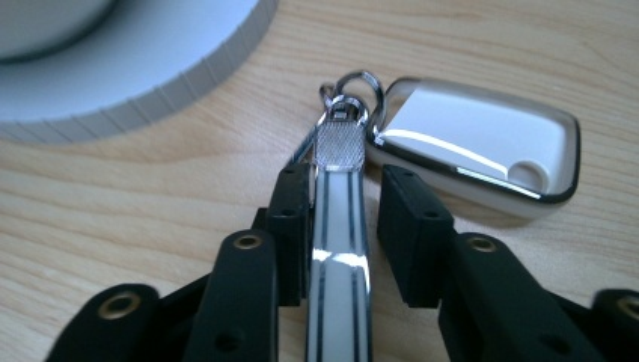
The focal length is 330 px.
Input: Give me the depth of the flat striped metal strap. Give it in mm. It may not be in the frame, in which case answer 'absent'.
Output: 78 mm.
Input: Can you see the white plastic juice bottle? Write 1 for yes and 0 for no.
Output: 0
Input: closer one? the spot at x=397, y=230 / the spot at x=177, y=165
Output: The spot at x=397, y=230.
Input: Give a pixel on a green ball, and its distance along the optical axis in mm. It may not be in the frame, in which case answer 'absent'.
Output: absent
